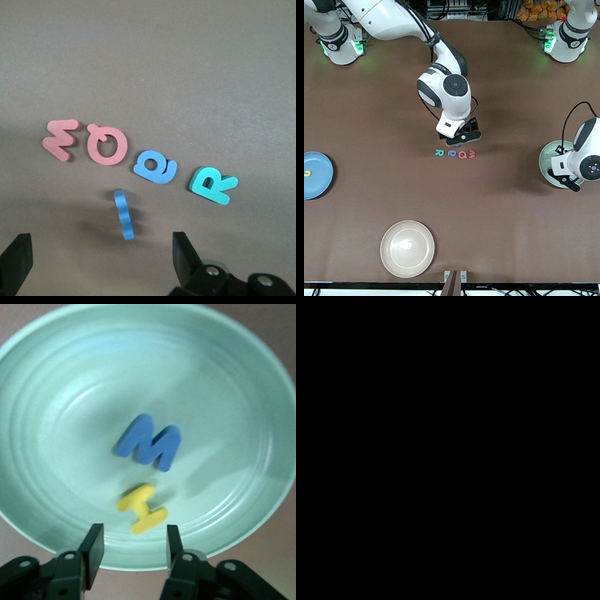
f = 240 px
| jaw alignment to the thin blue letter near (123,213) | 1.5 cm right; 0.7 cm up |
